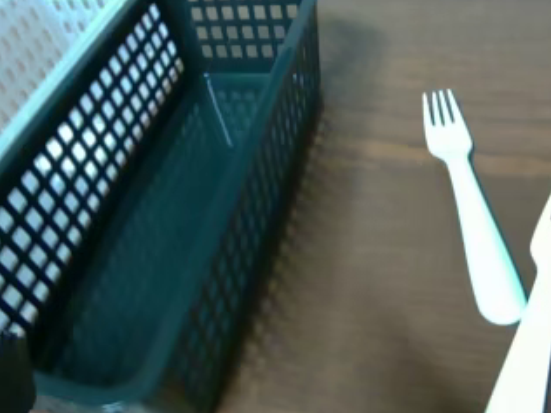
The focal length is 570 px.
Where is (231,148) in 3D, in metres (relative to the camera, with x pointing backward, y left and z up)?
(-0.378, 0.029, 0.039)

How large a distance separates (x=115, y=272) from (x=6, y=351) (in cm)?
24.3

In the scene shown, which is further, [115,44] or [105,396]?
[115,44]

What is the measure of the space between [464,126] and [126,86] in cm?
21.5

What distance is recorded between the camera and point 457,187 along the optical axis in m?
0.32

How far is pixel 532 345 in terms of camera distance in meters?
0.25

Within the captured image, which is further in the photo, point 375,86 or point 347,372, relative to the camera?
point 375,86

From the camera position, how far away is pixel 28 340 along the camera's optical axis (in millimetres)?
294

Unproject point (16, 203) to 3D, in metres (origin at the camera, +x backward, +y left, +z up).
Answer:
(-0.287, 0.130, 0.002)

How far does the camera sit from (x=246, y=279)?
28.8 centimetres

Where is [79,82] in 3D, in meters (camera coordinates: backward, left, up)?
(-0.324, 0.112, 0.071)

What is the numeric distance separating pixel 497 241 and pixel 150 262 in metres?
0.19

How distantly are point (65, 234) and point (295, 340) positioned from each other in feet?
0.47

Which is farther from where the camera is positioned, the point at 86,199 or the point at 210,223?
the point at 86,199

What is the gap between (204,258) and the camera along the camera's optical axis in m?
0.22

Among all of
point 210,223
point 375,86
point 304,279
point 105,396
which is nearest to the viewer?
point 105,396

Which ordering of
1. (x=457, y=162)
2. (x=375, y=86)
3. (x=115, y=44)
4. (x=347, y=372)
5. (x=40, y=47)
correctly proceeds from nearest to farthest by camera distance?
1. (x=347, y=372)
2. (x=457, y=162)
3. (x=115, y=44)
4. (x=375, y=86)
5. (x=40, y=47)

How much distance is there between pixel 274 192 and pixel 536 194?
143mm

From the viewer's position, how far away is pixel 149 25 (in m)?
0.38

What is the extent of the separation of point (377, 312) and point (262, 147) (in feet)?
0.33

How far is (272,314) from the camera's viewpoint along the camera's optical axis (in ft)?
0.96

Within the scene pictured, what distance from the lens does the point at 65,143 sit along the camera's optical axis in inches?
12.47

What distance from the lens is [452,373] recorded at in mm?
253
